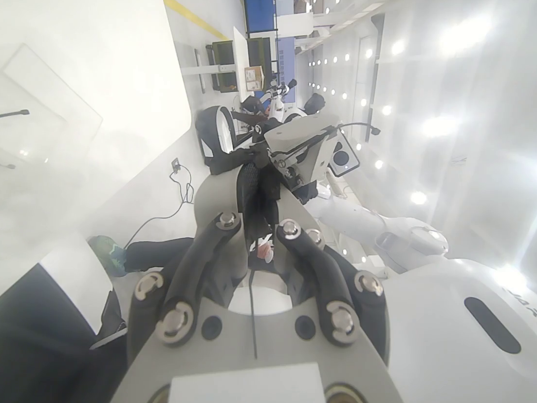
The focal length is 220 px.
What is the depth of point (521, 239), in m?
3.473
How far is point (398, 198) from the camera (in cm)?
521.5
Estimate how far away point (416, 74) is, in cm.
463.0
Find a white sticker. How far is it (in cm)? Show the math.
Position in the image: (283, 398)
Opposite edges: (169, 397), (324, 397)
Span in pixels = 324 - 169 = 155 px
Actual span: about 3.4 cm
Distance from the camera = focal length * actual span / span in pixels = 220 * 3.4 / 155 = 4.8 cm
